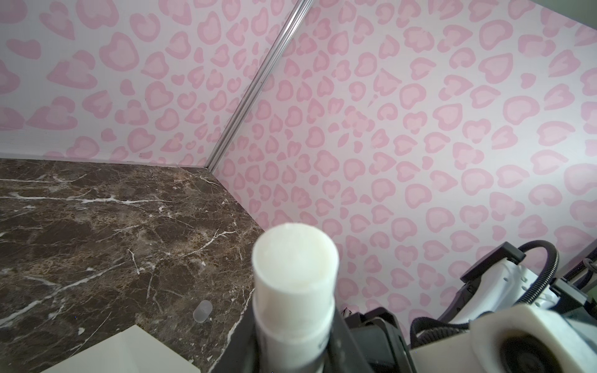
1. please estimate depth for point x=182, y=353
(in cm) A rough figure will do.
Roughly 32 cm from the viewpoint.
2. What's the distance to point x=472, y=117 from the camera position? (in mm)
Close to 580 mm.
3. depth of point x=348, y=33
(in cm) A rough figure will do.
Close to 69 cm.
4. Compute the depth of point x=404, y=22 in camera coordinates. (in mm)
Somewhere near 632 mm.
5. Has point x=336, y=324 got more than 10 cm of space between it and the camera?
nope
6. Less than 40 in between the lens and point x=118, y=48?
yep
